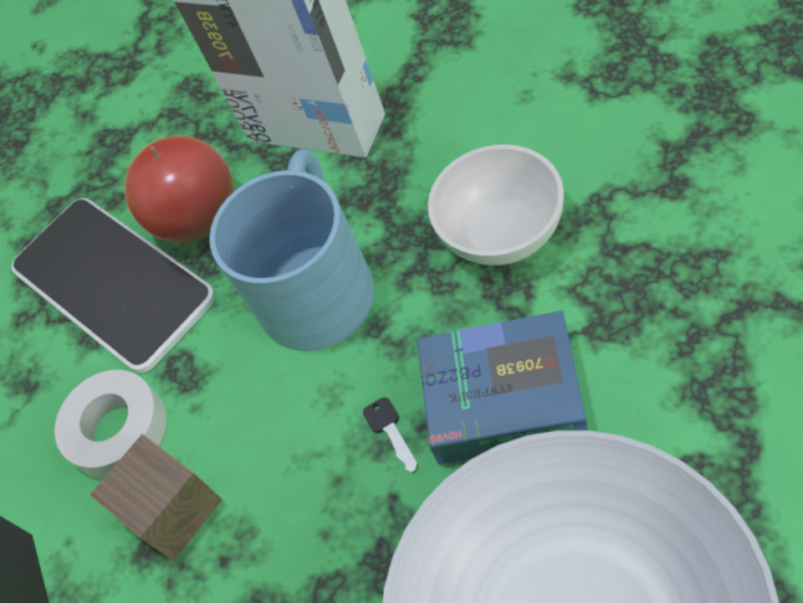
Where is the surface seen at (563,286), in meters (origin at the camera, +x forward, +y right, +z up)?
(0.601, 0.098, 0.009)

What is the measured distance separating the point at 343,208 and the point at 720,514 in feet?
1.048

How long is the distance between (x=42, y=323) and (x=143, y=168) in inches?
5.23

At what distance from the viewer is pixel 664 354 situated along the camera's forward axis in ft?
1.850

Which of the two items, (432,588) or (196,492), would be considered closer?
(432,588)

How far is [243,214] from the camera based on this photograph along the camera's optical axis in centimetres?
60.1

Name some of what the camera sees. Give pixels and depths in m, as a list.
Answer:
- mug [283, 242]: 0.640 m

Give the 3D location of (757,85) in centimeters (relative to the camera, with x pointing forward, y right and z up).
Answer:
(64.6, 23.2, 14.1)

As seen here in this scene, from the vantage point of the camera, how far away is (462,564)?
0.514 metres

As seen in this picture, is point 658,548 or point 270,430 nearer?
point 658,548

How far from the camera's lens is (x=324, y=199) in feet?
1.948

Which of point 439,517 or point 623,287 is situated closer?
point 439,517

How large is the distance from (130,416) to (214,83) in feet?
0.941

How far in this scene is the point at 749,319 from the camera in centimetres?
56.4

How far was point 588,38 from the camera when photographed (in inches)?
27.54

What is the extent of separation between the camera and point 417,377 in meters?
0.591

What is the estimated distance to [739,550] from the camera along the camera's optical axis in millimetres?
468

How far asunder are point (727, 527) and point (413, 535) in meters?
0.152
